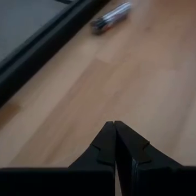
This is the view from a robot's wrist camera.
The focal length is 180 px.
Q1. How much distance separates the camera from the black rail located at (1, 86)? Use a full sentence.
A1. The black rail located at (1, 86) appears at a camera distance of 14.4 cm.

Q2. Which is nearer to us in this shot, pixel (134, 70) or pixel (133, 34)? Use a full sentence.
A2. Pixel (134, 70) and pixel (133, 34) differ in depth, and the closer of them is pixel (134, 70).

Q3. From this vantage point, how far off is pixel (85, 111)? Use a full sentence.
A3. Pixel (85, 111) sits 13.8 cm from the camera.

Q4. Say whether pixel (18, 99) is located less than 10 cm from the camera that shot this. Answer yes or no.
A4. no

